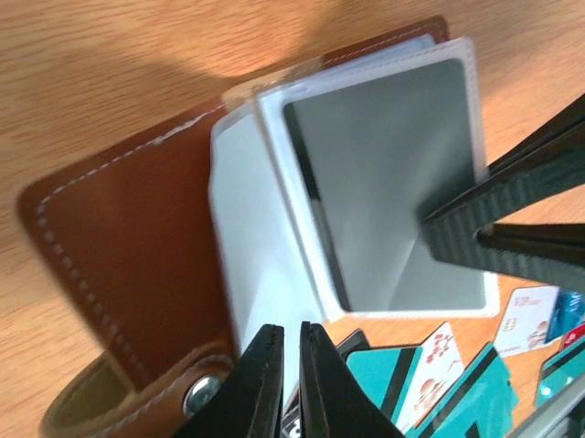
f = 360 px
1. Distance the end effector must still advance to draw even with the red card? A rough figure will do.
15 centimetres
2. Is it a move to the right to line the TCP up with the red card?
Yes
